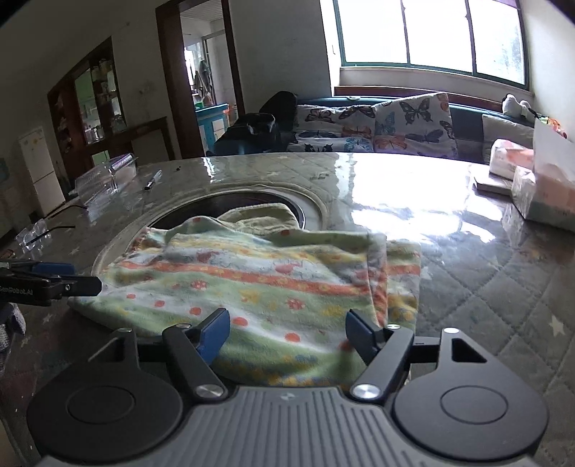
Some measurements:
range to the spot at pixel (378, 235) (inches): 9.0
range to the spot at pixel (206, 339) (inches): 4.0
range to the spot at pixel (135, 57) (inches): 80.1
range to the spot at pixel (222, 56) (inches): 138.7
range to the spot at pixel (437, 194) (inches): 13.5
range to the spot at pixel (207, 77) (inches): 137.1
